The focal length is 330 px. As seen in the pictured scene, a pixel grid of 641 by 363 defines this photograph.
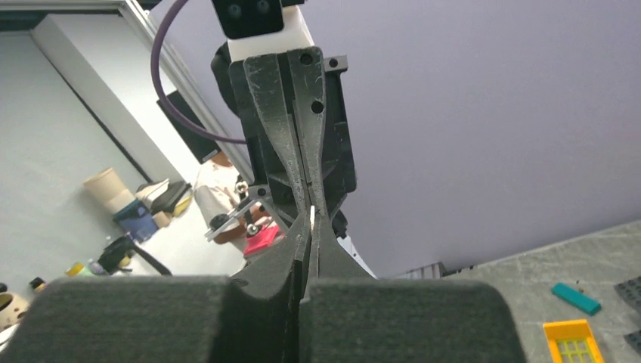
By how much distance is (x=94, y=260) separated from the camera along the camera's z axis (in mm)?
2345

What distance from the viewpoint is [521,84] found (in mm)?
633

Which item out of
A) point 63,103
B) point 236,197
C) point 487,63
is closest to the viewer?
point 487,63

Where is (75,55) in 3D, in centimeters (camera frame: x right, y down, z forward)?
(-212.0, -104.9, 273.5)

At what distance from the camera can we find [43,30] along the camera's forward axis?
268.6 centimetres

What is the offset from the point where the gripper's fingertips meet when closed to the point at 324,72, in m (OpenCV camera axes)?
(0.005, -0.086, 0.057)

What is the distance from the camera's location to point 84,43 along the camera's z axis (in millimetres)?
2787

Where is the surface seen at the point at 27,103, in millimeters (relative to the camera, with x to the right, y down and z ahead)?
(-2282, -580, 2477)

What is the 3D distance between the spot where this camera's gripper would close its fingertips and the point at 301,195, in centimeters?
2.3

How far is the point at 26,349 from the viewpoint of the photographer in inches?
1.15

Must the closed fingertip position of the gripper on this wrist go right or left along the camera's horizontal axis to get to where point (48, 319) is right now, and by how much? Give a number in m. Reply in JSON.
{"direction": "left", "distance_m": 0.021}

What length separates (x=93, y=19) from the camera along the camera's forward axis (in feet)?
9.763

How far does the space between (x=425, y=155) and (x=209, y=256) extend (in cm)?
268.3

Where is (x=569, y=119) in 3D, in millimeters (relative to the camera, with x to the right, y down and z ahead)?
(482, -121, 643)

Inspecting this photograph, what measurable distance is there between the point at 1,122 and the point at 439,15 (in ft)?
9.877

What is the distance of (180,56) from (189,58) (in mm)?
22

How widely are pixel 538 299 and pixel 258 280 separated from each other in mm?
747

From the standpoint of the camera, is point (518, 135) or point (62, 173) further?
point (62, 173)

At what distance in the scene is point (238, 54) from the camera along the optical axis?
22.6 centimetres

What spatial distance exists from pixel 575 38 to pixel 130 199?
2.963 m

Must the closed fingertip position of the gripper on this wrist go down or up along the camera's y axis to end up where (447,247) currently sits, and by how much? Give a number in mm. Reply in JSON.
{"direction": "down", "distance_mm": 154}

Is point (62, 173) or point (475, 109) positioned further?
point (62, 173)

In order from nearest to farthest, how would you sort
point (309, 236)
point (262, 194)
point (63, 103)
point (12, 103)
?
1. point (309, 236)
2. point (262, 194)
3. point (12, 103)
4. point (63, 103)

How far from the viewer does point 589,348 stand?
1.718 feet

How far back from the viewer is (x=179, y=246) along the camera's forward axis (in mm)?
2766

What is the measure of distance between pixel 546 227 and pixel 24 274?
274.3 cm

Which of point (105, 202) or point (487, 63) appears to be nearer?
point (487, 63)
